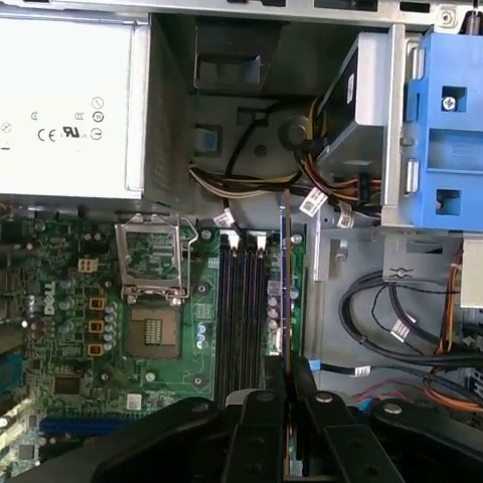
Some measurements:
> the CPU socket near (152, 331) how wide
4.2 cm
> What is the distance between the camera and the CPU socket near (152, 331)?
31.7 cm
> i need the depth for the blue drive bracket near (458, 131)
16.6 cm
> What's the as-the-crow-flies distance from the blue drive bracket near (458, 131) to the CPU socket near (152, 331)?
25.5 cm
